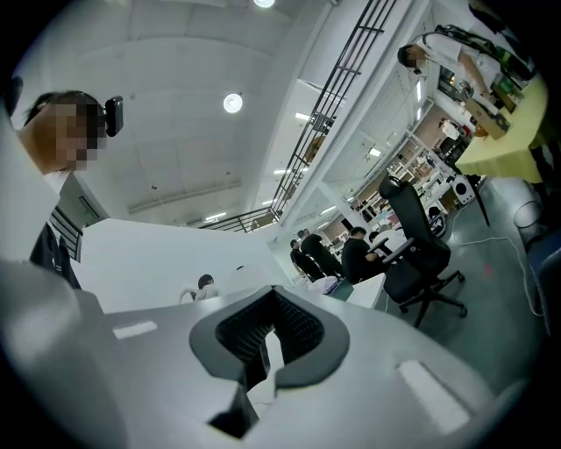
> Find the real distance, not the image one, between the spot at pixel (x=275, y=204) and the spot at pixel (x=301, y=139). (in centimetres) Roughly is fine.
286
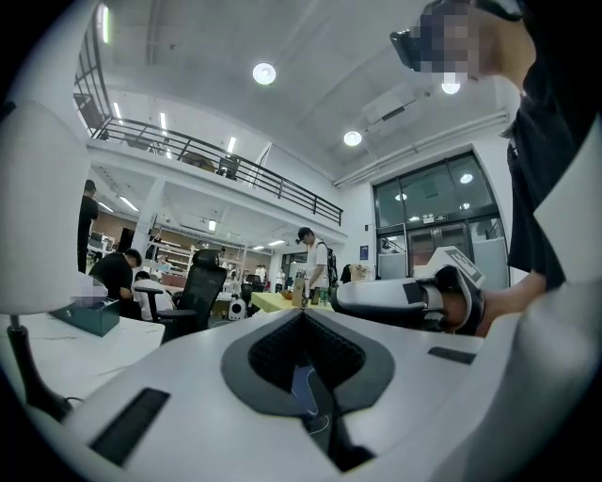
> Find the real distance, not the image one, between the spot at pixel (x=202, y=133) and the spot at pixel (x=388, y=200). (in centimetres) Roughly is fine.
700
